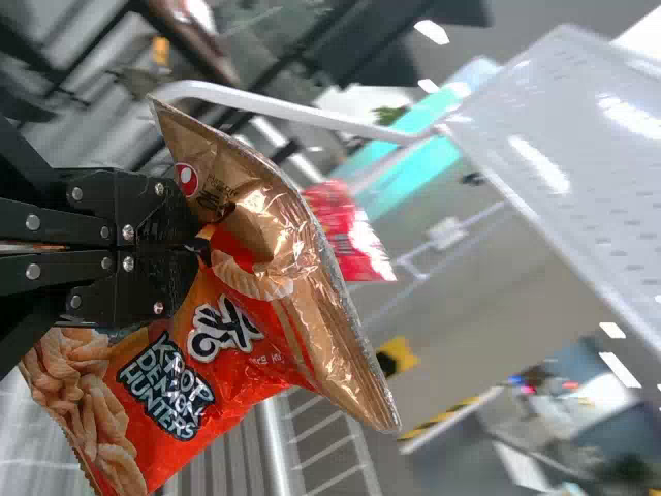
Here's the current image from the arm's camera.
Q: Which of these two is further from the camera: pixel (540, 196), pixel (604, 267)?
A: pixel (540, 196)
Q: Do you think pixel (400, 143) or pixel (574, 215) is closer to the camera?
A: pixel (574, 215)
Q: Of pixel (376, 31) and pixel (612, 119), which lies nearer to the camera?
A: pixel (612, 119)
Q: Let me know the depth of pixel (506, 268).
A: 154 cm
Q: Measure pixel (604, 267) to pixel (540, 196), straight line.
A: 9 cm
